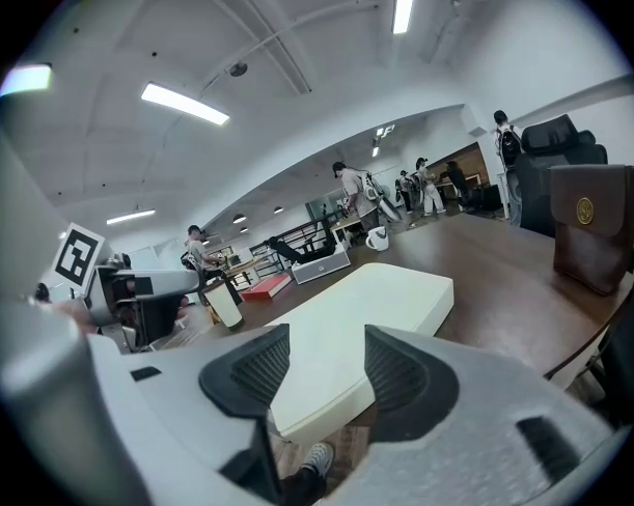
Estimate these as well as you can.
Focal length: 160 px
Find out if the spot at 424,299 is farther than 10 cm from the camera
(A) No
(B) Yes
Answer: B
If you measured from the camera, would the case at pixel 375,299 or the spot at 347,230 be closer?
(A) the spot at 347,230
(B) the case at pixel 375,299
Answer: B
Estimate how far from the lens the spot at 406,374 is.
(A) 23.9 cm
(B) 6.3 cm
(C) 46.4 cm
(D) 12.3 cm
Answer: B
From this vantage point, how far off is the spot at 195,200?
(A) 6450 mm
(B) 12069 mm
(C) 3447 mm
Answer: C
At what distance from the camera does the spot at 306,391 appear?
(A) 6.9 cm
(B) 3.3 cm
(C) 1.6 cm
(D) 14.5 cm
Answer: D
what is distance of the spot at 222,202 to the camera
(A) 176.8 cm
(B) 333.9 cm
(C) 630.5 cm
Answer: B
